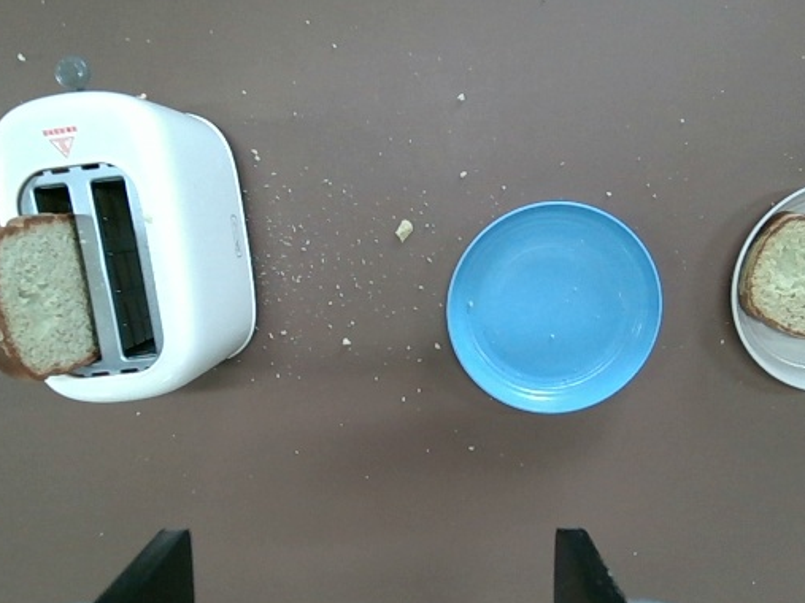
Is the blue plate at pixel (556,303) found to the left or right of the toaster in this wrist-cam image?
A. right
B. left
A. right
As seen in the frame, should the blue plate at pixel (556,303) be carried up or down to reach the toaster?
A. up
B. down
A. up
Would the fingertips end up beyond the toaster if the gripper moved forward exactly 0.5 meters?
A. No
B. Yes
B. Yes
